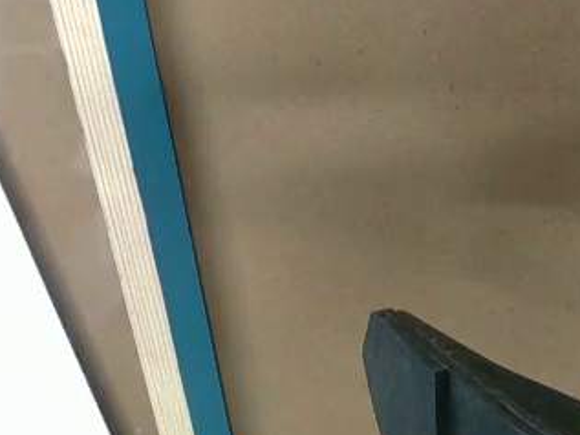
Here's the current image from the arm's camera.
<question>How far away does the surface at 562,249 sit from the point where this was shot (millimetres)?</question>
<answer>The surface at 562,249 sits about 182 millimetres away.</answer>
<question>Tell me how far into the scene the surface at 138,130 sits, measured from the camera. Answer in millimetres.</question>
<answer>It's roughly 192 millimetres from the lens.</answer>
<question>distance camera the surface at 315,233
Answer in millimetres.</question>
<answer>It's 206 millimetres away.</answer>
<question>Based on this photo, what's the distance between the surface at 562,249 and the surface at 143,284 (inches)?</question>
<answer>roughly 4.4 inches</answer>
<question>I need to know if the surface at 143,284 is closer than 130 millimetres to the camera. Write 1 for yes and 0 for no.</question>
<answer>0</answer>
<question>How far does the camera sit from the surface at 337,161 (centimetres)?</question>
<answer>The surface at 337,161 sits about 19.3 centimetres away.</answer>
